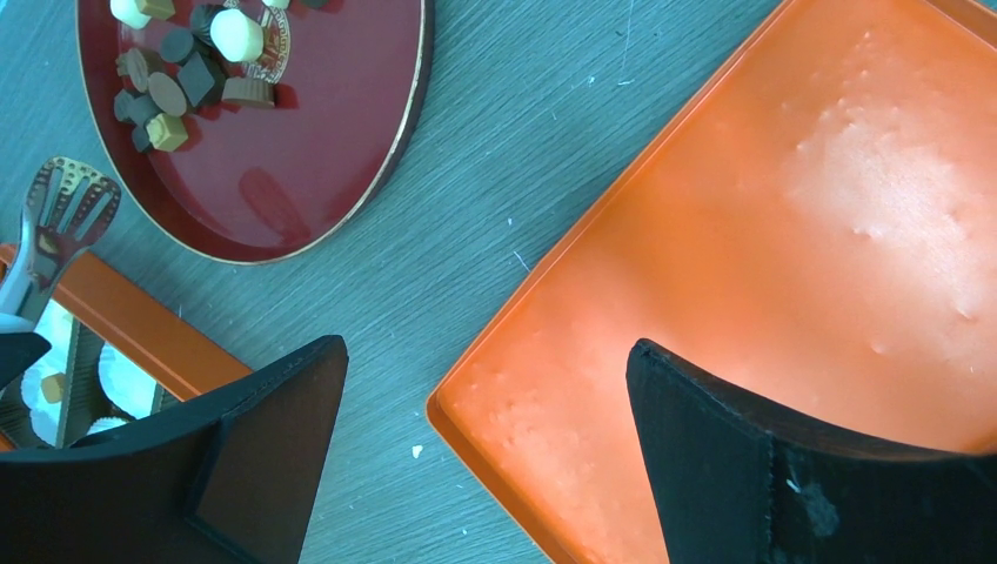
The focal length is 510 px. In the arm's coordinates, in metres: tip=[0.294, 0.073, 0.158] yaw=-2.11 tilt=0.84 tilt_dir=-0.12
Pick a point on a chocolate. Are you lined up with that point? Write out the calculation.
Chocolate: pixel (247, 91)
Spot straight below the gripper: (596, 290)
Offset right in the picture ≈ -0.220 m
Offset up in the picture ≈ 0.122 m
Picture right, in the arm's axes = (cos(yaw), sin(yaw)) = (cos(-2.11), sin(-2.11)) = (-0.513, -0.858)
Picture up, in the arm's axes = (-sin(yaw), cos(yaw)) = (0.858, -0.513)
Move = offset right × picture right + offset up × picture up = -0.220 × (-0.513, -0.858) + 0.122 × (0.858, -0.513) = (0.218, 0.126) m
Goal = tip + move = (0.294, 0.073) + (0.218, 0.126) = (0.512, 0.199) m
Length of the move = √(0.218² + 0.126²) = 0.252 m
Lined up (within 0.02 m)? 0.252 ≥ 0.02, so no
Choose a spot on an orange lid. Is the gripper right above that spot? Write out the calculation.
Orange lid: pixel (783, 247)
Spot straight below the gripper: (596, 290)
Offset right in the picture ≈ 0.090 m
Offset up in the picture ≈ 0.026 m
Picture right, in the arm's axes = (cos(yaw), sin(yaw)) = (cos(-2.11), sin(-2.11)) = (-0.513, -0.858)
Picture up, in the arm's axes = (-sin(yaw), cos(yaw)) = (0.858, -0.513)
Move = offset right × picture right + offset up × picture up = 0.090 × (-0.513, -0.858) + 0.026 × (0.858, -0.513) = (-0.024, -0.091) m
Goal = tip + move = (0.294, 0.073) + (-0.024, -0.091) = (0.270, -0.018) m
Length of the move = √((-0.024)² + (-0.091)²) = 0.094 m
Lined up (within 0.02 m)? 0.094 ≥ 0.02, so no
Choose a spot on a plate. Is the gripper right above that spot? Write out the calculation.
Plate: pixel (275, 173)
Spot straight below the gripper: (596, 290)
Offset right in the picture ≈ -0.225 m
Offset up in the picture ≈ 0.072 m
Picture right, in the arm's axes = (cos(yaw), sin(yaw)) = (cos(-2.11), sin(-2.11)) = (-0.513, -0.858)
Picture up, in the arm's axes = (-sin(yaw), cos(yaw)) = (0.858, -0.513)
Move = offset right × picture right + offset up × picture up = -0.225 × (-0.513, -0.858) + 0.072 × (0.858, -0.513) = (0.177, 0.156) m
Goal = tip + move = (0.294, 0.073) + (0.177, 0.156) = (0.471, 0.229) m
Length of the move = √(0.177² + 0.156²) = 0.236 m
Lined up (within 0.02 m)? 0.236 ≥ 0.02, so no
